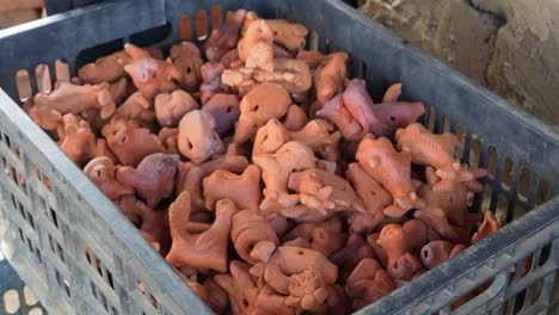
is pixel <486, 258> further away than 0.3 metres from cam yep
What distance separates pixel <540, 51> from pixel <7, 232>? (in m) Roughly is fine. Straight line: 0.51 metres.
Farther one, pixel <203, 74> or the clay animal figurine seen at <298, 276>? Pixel <203, 74> is further.
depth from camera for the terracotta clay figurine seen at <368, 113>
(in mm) The depth is 1058 millimetres.
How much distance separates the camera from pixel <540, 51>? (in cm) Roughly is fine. It's roughly 118 centimetres from the lens.
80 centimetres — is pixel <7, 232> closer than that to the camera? nope
